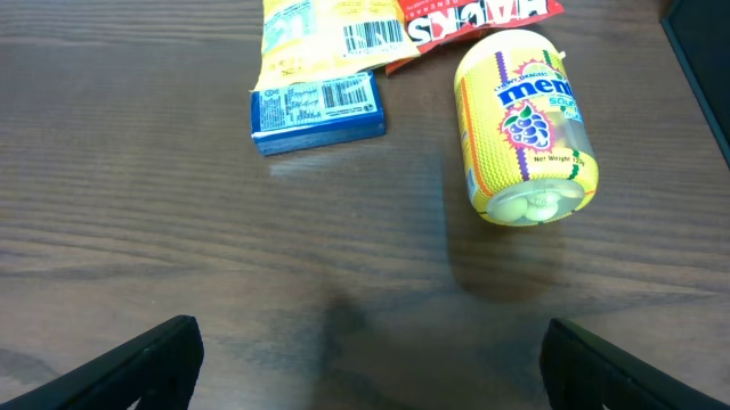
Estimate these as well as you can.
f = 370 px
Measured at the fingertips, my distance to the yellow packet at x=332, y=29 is 0.205 m.
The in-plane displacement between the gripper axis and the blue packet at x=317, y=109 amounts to 0.029 m left and 0.027 m up.
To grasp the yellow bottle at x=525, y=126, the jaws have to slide right.
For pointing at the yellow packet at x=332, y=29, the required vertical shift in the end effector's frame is up.
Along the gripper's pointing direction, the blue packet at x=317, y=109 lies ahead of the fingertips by 0.147 m.
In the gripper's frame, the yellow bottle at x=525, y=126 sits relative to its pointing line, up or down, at 0.033 m up.
